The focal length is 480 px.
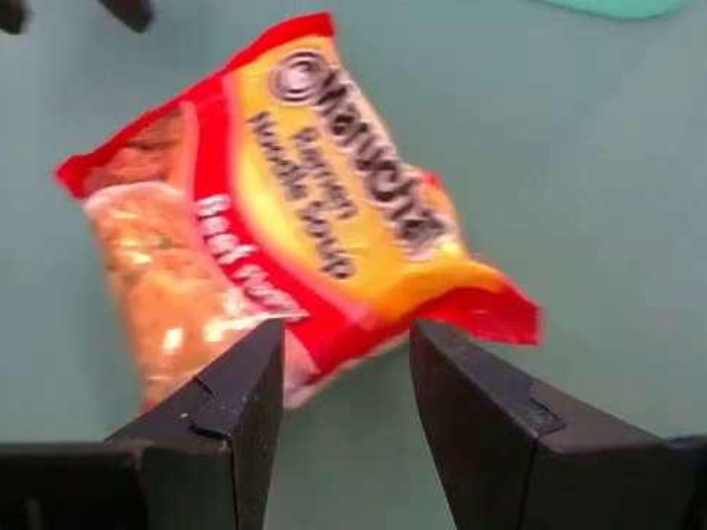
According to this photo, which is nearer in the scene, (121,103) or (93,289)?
(93,289)

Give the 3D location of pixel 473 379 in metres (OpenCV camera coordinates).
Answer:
(0.019, 0.018, 0.078)

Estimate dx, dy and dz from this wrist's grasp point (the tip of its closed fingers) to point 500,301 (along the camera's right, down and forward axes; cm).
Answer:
(3.8, -0.9, 2.4)

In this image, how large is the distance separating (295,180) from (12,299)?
140 mm

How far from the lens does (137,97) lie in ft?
0.737

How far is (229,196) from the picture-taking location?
15.4 centimetres

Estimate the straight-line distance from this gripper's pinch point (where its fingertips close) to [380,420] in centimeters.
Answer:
4.5

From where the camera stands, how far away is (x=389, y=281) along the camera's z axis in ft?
0.427

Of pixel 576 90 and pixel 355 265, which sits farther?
pixel 576 90

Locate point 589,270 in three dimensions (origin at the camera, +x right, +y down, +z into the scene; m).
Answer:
(0.069, 0.002, 0.148)

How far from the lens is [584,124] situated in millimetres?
167

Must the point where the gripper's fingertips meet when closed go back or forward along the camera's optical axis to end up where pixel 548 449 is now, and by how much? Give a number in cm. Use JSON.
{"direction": "back", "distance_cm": 4.9}

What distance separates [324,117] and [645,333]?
0.114 m

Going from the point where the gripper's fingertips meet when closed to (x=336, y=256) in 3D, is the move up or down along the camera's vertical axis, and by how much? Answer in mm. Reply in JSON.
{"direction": "up", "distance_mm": 21}

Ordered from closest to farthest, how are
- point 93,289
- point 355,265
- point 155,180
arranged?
point 355,265 → point 155,180 → point 93,289

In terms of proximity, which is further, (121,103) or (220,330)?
(121,103)

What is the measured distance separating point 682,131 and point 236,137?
5.62 inches

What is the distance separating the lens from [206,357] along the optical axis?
0.442 feet

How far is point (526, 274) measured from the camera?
15.2cm

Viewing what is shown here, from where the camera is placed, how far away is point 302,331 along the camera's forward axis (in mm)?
131

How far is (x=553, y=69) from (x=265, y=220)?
11.7 centimetres

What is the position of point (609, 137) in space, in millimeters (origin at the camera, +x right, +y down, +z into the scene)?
(82, -41, 163)

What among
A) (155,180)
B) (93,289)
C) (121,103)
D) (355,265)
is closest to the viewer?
(355,265)

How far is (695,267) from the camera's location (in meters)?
0.142

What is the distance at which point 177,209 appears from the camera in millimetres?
155

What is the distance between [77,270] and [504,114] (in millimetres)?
178

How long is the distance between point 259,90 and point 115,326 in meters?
0.103
